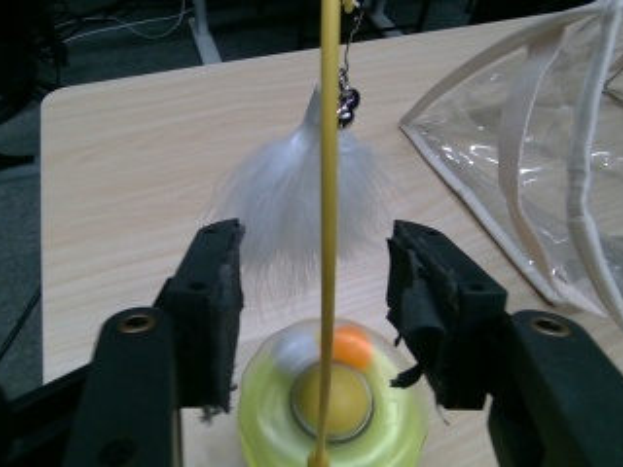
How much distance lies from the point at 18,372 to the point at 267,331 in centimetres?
82.9

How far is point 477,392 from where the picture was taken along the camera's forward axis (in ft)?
0.269

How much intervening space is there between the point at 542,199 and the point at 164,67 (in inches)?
59.20

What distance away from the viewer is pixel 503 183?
0.819 feet

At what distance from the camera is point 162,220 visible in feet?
1.026

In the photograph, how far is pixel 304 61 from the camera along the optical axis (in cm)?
46.0

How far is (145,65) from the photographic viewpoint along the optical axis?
5.006 feet

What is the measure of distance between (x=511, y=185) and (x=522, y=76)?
6.8 cm

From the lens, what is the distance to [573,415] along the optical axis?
5.3 cm

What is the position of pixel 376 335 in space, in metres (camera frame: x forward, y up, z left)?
(0.215, -0.051, -0.032)

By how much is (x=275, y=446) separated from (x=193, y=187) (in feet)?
0.714

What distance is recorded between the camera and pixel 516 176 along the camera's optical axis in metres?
0.236

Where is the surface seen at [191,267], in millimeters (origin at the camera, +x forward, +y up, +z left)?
(81, -7, 23)

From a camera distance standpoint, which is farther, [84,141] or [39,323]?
[39,323]

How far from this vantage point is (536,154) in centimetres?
39.4

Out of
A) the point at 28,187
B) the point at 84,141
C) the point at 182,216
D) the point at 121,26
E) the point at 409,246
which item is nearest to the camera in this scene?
the point at 409,246
